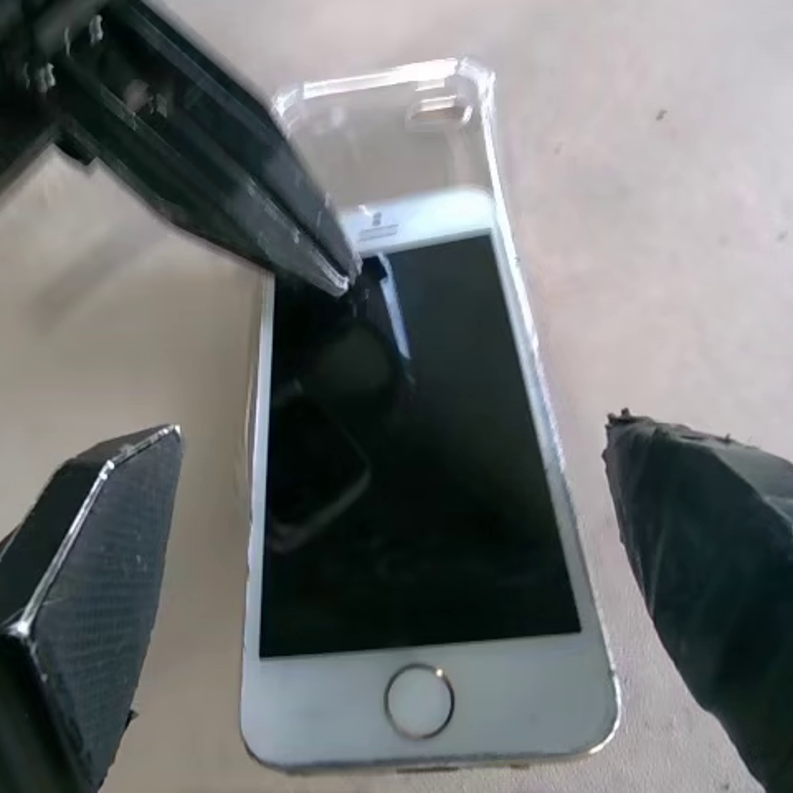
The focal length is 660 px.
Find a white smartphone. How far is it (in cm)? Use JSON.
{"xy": [425, 631], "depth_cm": 10.0}
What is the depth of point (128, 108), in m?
0.128
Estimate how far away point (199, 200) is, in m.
0.130
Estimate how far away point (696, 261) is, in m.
0.144
